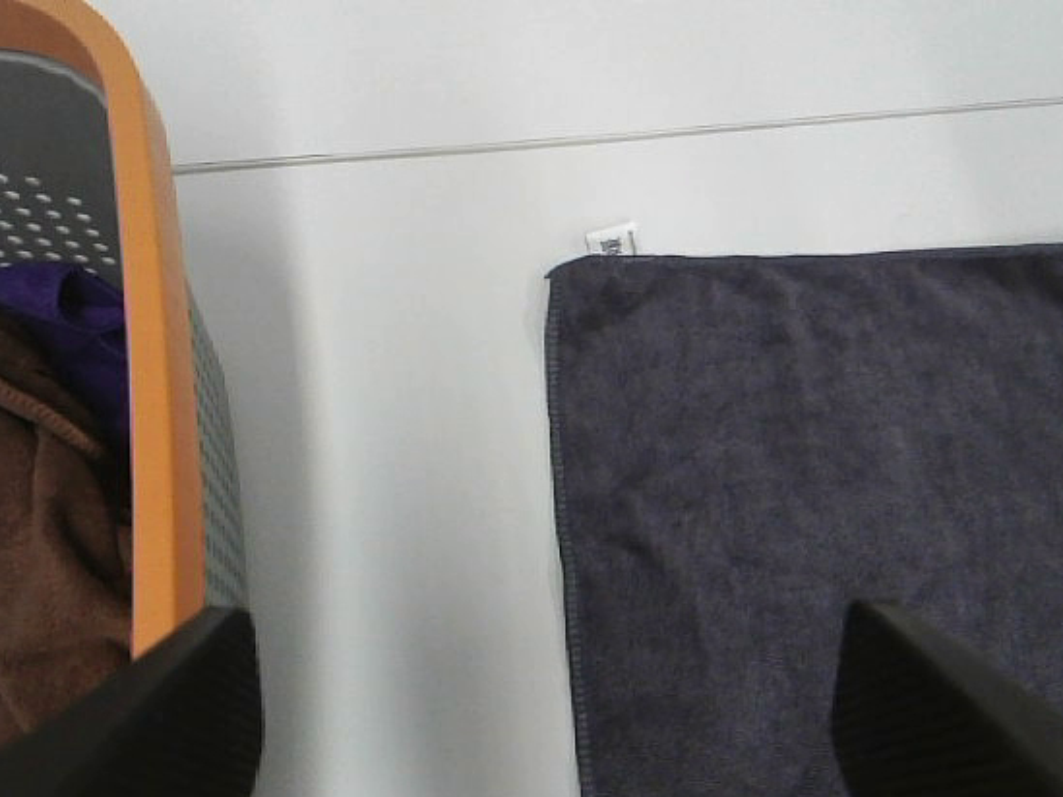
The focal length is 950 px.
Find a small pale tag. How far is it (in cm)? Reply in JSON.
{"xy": [616, 240], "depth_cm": 47.2}
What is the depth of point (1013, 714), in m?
0.090
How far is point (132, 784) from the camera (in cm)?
8.6
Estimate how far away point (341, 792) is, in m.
0.378
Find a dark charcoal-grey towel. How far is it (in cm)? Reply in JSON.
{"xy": [930, 430], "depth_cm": 46.2}
